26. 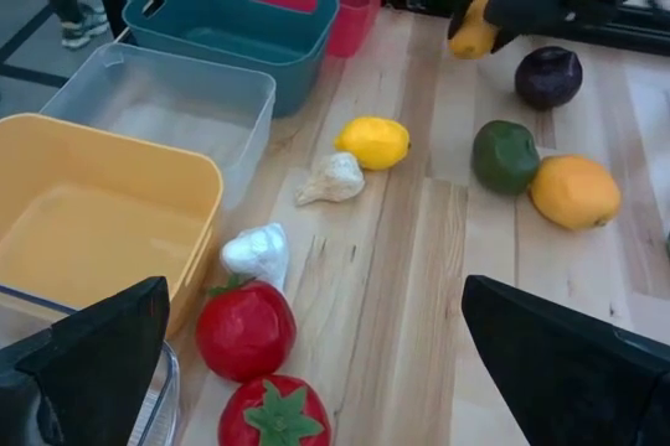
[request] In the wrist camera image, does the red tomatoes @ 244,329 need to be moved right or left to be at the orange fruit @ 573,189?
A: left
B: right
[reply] B
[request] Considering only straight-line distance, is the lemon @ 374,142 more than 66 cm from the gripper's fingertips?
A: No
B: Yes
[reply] A
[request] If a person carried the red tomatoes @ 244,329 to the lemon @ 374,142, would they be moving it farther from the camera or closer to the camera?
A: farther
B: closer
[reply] A
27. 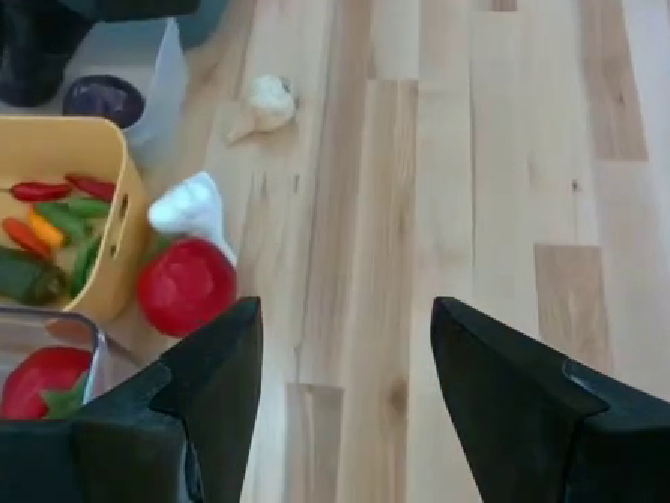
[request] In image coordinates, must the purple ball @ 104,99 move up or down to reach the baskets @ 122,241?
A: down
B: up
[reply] A
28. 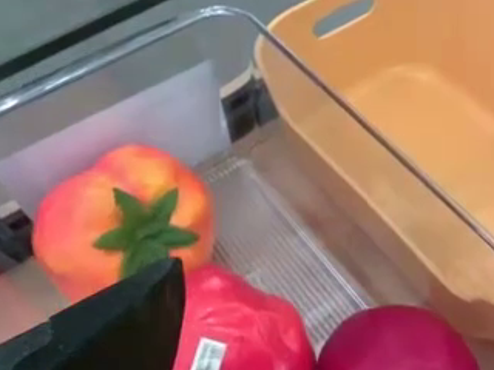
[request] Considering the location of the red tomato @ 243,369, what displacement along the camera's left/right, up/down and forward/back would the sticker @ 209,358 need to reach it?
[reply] right: 1.3 cm, down: 0.4 cm, back: 0.1 cm
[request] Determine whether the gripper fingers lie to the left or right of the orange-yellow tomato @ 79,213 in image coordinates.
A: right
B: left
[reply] A
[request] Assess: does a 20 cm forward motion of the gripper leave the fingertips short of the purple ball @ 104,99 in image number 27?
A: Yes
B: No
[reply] A
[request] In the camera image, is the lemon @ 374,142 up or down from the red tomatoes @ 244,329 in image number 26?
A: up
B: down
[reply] A
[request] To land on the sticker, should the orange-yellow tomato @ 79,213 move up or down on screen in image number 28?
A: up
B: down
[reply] B
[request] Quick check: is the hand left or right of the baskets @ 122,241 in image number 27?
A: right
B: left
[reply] A
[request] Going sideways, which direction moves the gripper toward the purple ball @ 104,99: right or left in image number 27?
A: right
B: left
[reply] B
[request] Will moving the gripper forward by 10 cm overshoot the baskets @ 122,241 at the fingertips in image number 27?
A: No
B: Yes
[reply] A
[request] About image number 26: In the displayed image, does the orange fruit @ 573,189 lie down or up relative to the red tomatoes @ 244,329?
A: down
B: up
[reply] B
